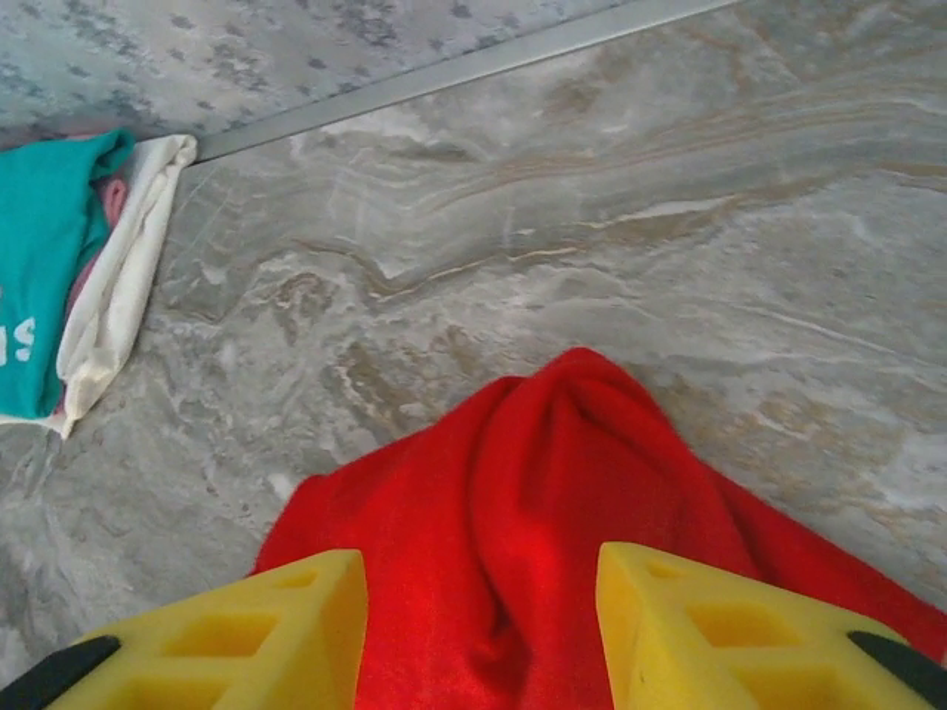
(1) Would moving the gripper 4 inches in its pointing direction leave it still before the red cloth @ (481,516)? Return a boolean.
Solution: False
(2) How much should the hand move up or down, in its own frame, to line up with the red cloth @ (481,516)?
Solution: Down by 2.1 inches
